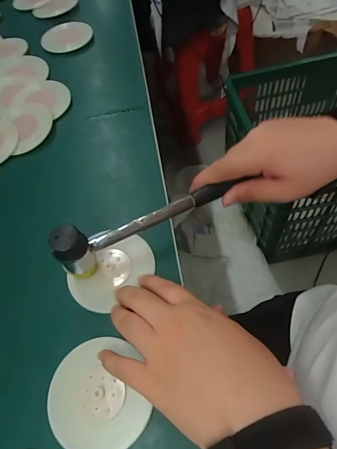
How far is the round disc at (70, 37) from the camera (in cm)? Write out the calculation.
Opposite edges: (41, 45), (92, 30)
Physical size ≈ 9.5 cm
Size in pixels = √((92 - 41)² + (45 - 30)²) = 53 px
Focal length ≈ 320 px
Distance from the camera = focal length · physical size / size in pixels = 320 · 9.5 / 53 = 57.4 cm
